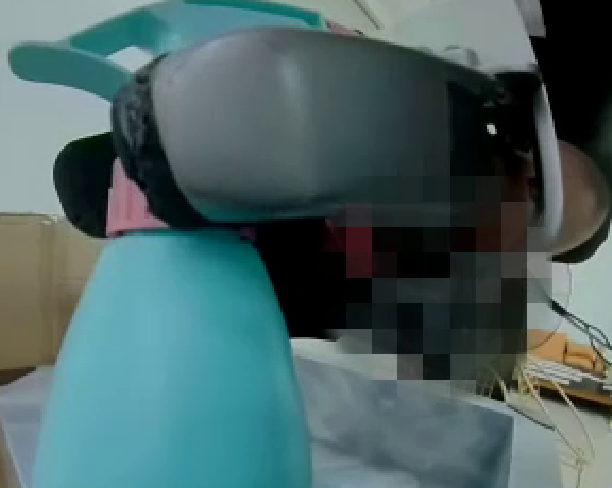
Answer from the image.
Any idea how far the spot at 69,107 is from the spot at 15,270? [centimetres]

26.5 centimetres

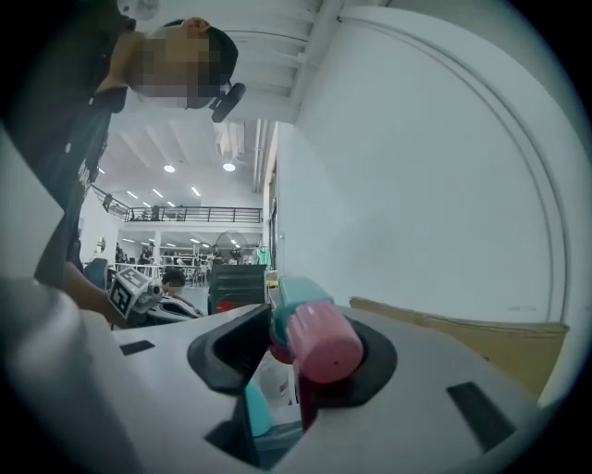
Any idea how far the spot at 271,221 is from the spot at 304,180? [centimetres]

451.7 centimetres

